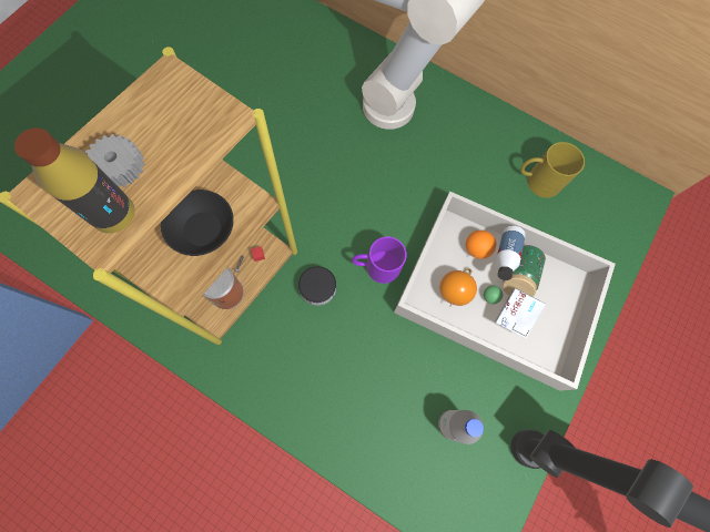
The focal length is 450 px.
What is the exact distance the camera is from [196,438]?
5.395ft

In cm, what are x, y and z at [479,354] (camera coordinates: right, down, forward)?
(27.9, 19.7, 100.5)

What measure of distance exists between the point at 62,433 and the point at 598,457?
5.704 ft

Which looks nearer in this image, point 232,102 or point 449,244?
point 232,102

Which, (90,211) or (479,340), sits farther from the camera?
(479,340)

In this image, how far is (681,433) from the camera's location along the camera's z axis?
1720 mm

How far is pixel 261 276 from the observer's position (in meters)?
1.024

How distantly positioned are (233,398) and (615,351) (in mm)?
1556

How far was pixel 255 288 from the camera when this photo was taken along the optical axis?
1.014 m

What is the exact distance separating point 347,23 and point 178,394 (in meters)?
1.396

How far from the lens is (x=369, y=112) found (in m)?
1.146

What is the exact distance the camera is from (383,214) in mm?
1098

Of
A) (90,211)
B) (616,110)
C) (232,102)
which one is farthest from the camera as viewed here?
(616,110)

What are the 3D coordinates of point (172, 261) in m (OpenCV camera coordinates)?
(-0.309, -0.008, 0.763)

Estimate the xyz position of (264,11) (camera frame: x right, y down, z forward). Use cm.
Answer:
(-25.6, -72.0, 127.2)

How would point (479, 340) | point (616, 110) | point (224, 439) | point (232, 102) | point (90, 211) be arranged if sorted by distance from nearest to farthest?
point (90, 211)
point (232, 102)
point (479, 340)
point (616, 110)
point (224, 439)

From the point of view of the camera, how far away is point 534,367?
927 millimetres

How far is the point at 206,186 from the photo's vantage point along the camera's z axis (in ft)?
2.647

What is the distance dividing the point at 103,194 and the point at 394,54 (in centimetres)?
73.6

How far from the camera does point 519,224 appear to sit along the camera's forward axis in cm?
102.3

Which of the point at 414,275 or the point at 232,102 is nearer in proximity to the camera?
the point at 232,102

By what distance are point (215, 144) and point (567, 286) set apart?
86.5cm

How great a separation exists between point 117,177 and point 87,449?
151.8 cm
